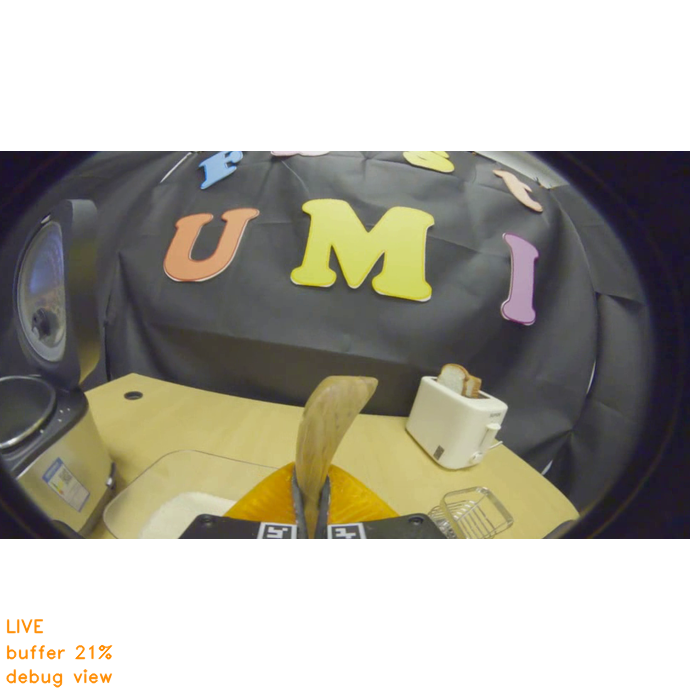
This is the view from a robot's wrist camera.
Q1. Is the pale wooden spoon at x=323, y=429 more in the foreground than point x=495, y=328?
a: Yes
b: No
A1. a

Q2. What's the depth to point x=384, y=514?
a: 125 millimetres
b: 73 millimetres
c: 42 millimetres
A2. b

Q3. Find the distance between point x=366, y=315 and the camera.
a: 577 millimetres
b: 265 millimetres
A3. a

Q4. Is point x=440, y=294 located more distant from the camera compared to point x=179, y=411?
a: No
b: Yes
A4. b

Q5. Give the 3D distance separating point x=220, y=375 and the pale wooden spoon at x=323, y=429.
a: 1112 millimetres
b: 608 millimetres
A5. b

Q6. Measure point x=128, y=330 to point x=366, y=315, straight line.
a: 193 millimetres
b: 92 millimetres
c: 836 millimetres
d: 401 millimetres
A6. c

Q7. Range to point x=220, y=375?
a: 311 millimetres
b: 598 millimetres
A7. b

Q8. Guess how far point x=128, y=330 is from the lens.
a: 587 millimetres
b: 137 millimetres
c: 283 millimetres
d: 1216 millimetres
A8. a

